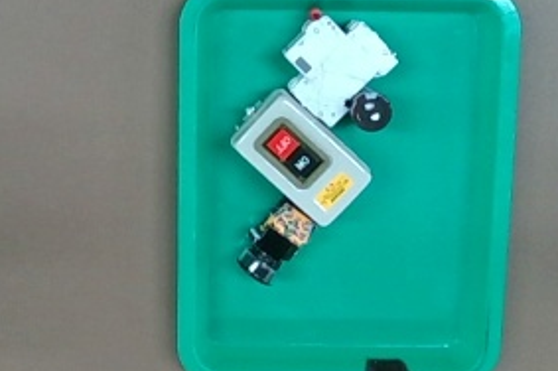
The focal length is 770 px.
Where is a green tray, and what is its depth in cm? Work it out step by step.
Position in the image: (215, 198)
Opposite edges: (177, 182), (512, 189)
Size in pixels = sqrt((512 - 177)**2 + (189 - 182)**2) = 335 px
Actual size ~ 26.4 cm
Depth = focal length * actual size / size in pixels = 770 * 26.4 / 335 = 60.7 cm
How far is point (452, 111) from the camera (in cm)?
61.5
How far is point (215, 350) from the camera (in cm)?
63.3
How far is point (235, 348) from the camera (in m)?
0.64
